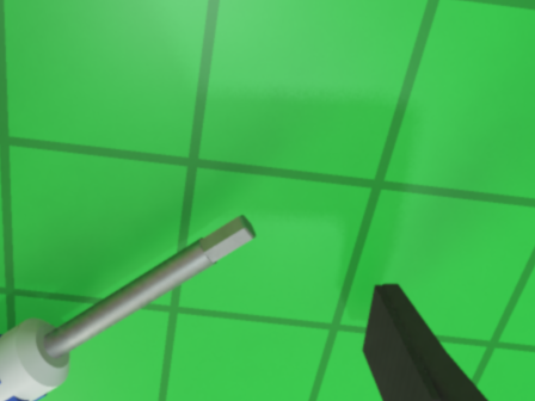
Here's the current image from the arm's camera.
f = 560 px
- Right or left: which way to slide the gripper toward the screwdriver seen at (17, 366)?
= left
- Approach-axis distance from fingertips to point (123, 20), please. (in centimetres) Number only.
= 1.0
